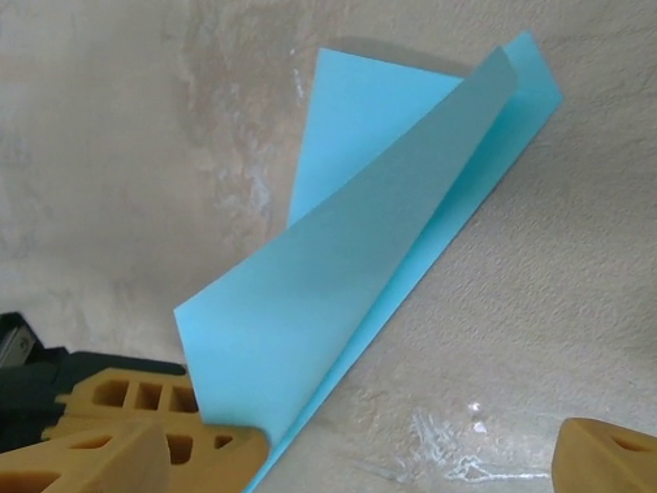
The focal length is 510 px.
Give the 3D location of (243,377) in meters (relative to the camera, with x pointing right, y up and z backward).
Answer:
(-0.025, -0.039, -0.151)

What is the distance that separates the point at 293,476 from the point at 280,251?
0.398 feet

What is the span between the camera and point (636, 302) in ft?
0.34

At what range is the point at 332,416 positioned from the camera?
0.594 feet

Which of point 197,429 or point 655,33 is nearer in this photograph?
point 655,33

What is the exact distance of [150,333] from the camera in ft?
0.93

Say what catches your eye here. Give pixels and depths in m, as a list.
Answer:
- paper (361, 260): 0.124 m

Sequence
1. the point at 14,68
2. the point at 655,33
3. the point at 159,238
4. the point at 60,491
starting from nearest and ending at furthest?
1. the point at 60,491
2. the point at 655,33
3. the point at 159,238
4. the point at 14,68

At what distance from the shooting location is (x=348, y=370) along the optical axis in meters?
0.17

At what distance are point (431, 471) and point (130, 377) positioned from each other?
103 millimetres

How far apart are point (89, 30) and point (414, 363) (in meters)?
0.27

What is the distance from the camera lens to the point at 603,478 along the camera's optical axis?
73mm

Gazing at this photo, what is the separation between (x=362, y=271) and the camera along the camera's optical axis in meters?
0.13

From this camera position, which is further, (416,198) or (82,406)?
(82,406)

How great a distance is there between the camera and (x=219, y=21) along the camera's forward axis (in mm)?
204

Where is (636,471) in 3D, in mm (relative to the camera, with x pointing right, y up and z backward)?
(43, -31, -67)

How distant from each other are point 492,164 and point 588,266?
33mm

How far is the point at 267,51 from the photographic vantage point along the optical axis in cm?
18.4
